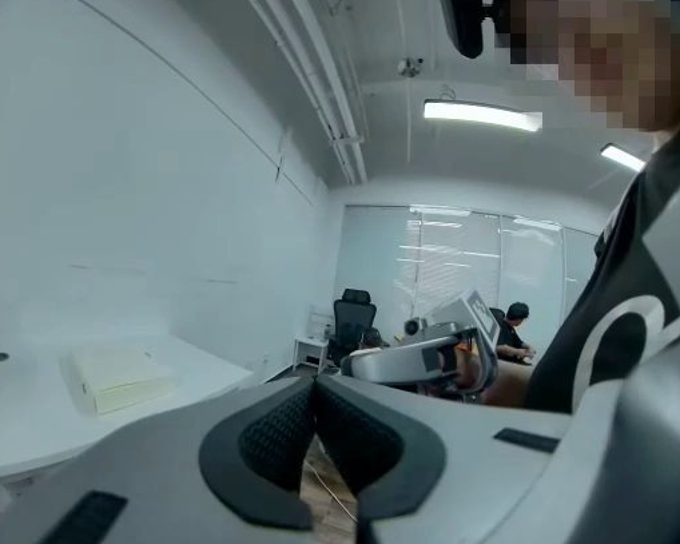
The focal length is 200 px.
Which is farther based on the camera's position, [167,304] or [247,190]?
[247,190]

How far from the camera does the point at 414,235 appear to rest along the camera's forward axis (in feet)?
9.086

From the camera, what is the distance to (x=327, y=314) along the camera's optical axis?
2.838 metres

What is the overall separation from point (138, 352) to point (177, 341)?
26.6cm

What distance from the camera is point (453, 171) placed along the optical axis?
270.1cm

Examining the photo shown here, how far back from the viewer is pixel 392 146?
2922mm

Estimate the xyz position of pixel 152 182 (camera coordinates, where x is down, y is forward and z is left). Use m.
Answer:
(-0.447, 0.683, 0.880)

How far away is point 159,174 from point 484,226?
136.63 inches

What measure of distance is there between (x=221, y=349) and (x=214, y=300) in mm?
383

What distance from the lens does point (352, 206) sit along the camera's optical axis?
2.990 m

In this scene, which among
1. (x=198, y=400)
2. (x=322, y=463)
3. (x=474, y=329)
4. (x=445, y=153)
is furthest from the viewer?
(x=445, y=153)

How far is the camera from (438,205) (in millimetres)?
2718

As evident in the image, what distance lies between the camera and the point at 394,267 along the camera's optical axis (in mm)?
2794

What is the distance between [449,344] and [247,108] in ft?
6.072

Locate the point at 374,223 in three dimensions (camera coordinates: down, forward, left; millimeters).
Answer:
(-695, 2901, -508)

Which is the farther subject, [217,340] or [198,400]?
[217,340]

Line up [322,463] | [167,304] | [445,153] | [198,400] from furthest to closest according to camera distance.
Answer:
[445,153] → [322,463] → [167,304] → [198,400]

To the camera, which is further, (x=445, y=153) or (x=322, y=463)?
(x=445, y=153)

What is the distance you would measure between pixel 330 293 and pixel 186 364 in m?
2.360

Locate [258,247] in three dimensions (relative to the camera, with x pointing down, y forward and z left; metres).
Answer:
(-0.205, 1.585, 0.674)

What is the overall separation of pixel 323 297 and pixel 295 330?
0.674 metres

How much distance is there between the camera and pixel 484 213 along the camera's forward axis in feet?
8.484

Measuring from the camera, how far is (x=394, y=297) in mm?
2761
